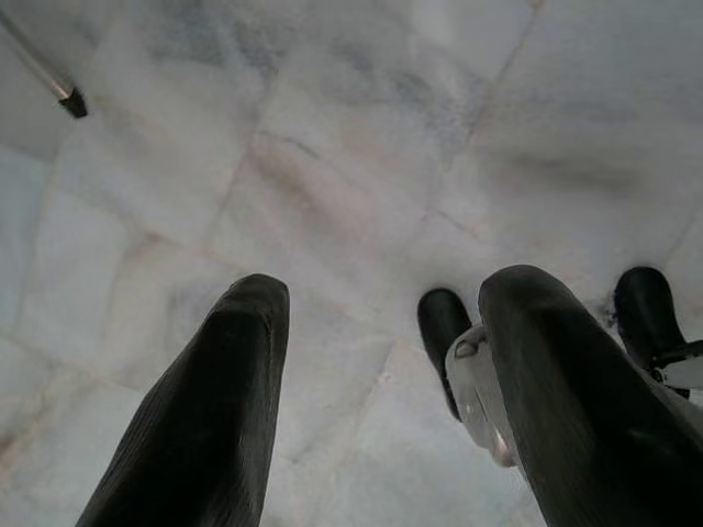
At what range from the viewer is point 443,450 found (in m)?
0.658

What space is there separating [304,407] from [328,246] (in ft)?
0.807

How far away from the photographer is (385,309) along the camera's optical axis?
2.128 feet

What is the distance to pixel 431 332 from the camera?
2.030 ft

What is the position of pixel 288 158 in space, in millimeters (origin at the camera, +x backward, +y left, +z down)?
(-646, 99, -155)

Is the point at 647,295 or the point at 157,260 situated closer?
the point at 647,295

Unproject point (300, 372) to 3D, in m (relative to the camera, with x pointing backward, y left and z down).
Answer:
(-0.667, 0.084, 0.162)

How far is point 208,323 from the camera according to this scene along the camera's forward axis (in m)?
0.075

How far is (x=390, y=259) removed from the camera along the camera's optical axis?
64.4 cm

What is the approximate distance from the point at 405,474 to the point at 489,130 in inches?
20.42

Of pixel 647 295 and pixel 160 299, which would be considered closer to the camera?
pixel 647 295

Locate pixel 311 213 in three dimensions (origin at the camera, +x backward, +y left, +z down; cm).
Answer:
(-64.9, 6.6, -7.5)

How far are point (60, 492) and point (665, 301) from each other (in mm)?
961

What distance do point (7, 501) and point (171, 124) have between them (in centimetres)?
67.6

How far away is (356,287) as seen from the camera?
2.134 ft

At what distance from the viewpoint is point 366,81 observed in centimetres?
63.0

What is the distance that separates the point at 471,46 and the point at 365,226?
291mm

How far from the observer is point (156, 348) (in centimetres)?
68.7

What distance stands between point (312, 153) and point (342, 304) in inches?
8.84

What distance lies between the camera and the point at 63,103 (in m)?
0.646
